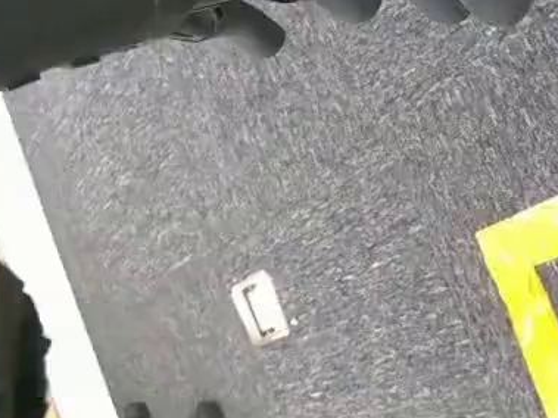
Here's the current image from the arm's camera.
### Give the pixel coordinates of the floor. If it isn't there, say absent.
(x=380, y=196)

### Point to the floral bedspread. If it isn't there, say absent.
absent

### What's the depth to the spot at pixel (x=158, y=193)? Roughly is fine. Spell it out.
forty-three inches

